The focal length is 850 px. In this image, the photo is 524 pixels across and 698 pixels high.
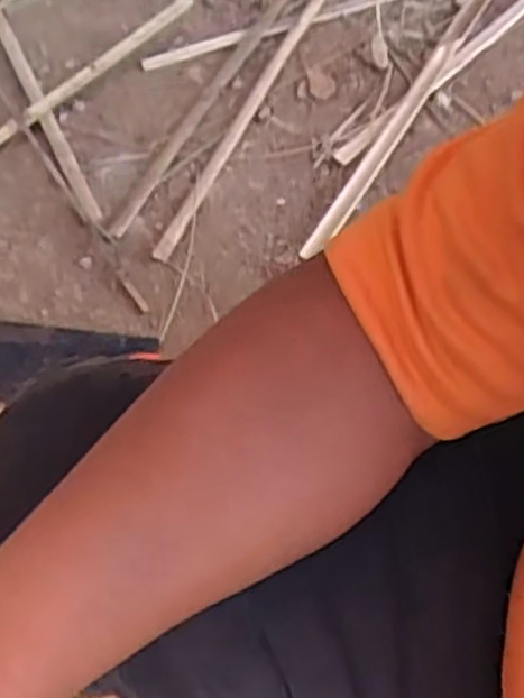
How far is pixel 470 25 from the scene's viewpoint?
43.88 inches

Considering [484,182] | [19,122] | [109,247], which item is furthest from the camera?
[19,122]

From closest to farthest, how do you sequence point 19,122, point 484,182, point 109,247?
1. point 484,182
2. point 109,247
3. point 19,122

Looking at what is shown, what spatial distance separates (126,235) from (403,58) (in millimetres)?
430

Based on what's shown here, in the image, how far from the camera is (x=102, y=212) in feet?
3.330

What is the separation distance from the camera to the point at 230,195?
1015 mm

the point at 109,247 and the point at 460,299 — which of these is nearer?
the point at 460,299

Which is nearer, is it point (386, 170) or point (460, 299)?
point (460, 299)

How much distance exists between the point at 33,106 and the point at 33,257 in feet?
0.739

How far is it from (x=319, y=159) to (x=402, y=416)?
702mm

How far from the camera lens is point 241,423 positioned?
13.50 inches

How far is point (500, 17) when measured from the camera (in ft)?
3.691

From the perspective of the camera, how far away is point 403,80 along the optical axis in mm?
1085

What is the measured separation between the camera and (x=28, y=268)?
3.300 feet

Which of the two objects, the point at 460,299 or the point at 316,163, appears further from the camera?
the point at 316,163

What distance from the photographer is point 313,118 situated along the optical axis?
1.068 metres

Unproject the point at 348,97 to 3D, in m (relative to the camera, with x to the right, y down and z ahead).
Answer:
(0.109, -0.318, 1.090)

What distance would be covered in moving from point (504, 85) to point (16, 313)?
65.6 cm

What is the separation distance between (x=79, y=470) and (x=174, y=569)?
0.058 metres

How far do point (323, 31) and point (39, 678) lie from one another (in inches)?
39.83

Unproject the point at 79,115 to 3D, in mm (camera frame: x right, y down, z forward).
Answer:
(-237, -303, 1104)

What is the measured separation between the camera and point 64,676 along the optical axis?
1.022 ft

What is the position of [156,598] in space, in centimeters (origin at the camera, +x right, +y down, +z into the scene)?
(-4.1, 9.8, 33.0)
